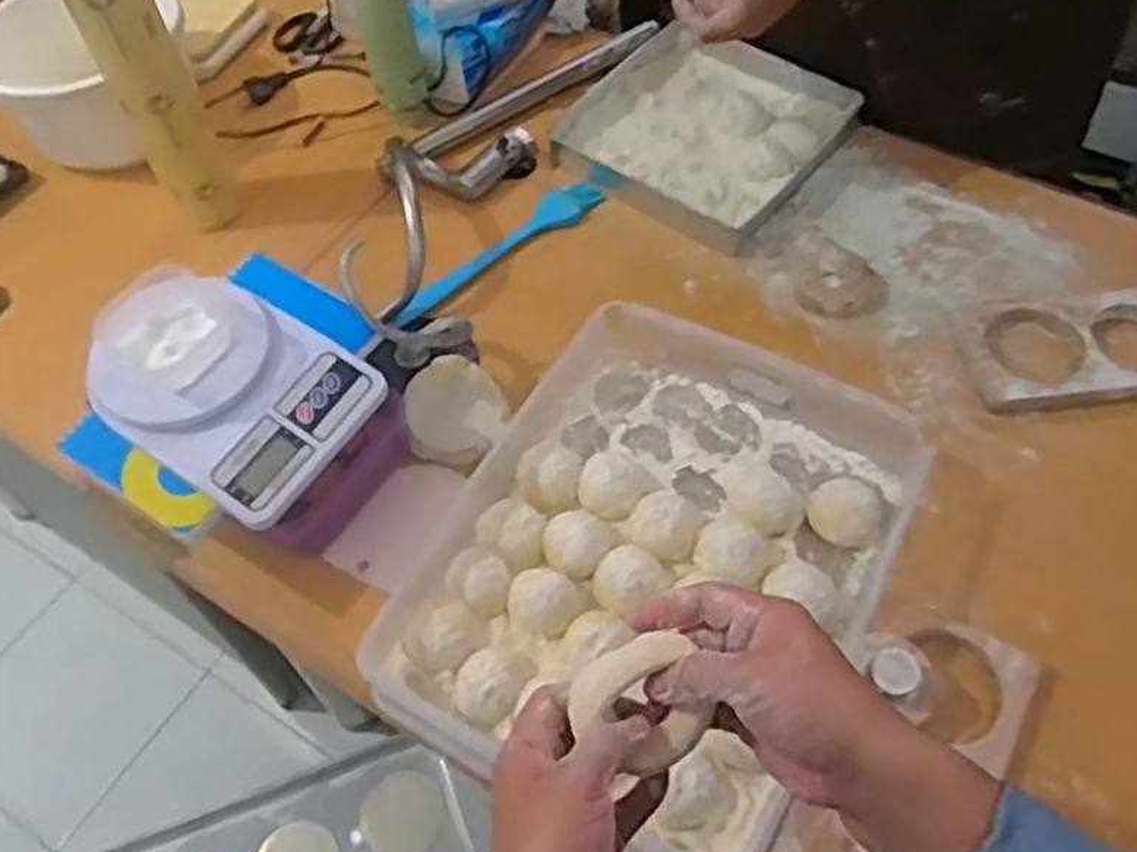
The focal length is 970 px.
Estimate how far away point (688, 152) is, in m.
0.965
